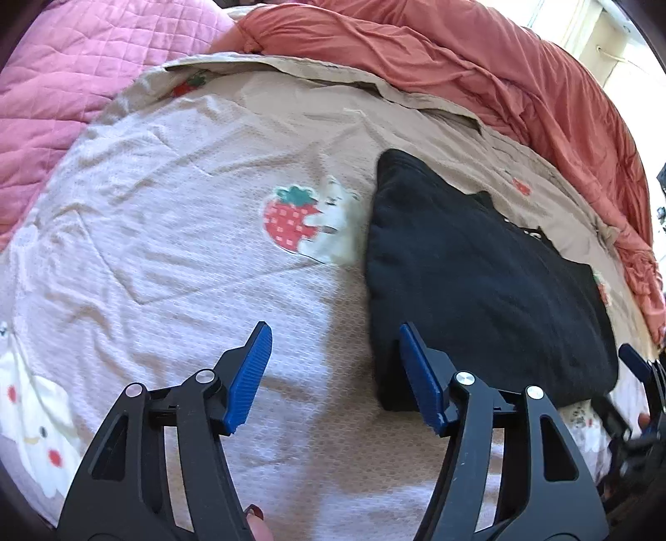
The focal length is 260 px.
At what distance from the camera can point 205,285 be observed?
0.152 m

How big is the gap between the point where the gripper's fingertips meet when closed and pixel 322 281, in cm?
5.1

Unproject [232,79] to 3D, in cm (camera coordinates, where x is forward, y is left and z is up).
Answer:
(27.9, 14.5, 27.1)

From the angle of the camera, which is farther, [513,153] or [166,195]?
[513,153]

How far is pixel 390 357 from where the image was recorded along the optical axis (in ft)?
0.400

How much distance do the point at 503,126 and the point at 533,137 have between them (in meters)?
0.098

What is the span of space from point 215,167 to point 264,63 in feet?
0.727

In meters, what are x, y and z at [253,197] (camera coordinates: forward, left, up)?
(0.202, 0.066, 0.057)

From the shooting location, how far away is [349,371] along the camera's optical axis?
141mm

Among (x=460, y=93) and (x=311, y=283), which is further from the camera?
(x=460, y=93)

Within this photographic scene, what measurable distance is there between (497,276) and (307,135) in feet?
0.789

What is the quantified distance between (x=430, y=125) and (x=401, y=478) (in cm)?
47.0

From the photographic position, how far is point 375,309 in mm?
144

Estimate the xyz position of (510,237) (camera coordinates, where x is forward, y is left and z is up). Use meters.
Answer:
(0.220, -0.186, 0.029)

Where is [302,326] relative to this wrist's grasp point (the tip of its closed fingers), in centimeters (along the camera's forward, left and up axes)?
(2.2, 1.8, -0.2)

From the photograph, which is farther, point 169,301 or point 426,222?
point 426,222

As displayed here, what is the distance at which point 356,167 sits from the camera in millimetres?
252

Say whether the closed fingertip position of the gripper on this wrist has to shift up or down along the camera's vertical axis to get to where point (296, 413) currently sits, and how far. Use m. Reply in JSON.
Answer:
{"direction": "down", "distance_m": 0.045}

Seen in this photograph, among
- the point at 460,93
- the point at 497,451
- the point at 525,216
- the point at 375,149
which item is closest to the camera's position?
the point at 497,451

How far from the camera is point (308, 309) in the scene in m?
0.160

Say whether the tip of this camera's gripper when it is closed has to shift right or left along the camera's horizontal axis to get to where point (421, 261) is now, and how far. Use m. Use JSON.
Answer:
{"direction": "right", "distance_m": 0.063}

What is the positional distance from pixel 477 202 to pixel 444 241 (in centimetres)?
9.7

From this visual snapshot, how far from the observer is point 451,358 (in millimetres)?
137

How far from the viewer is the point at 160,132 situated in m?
0.214

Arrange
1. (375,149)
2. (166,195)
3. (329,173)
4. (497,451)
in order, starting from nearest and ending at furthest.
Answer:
(497,451)
(166,195)
(329,173)
(375,149)

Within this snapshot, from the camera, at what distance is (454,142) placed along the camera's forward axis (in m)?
0.362

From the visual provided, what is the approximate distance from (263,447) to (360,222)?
0.590 feet
